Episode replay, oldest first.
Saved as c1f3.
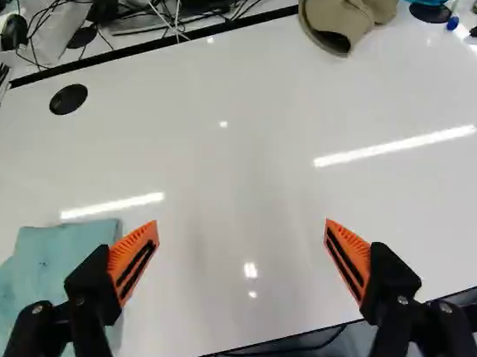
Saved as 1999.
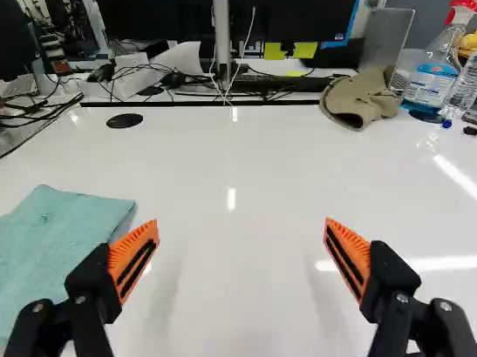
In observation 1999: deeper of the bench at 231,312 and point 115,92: Point 115,92.
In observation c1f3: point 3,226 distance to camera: 13 inches.
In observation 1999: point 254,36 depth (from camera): 25 inches.
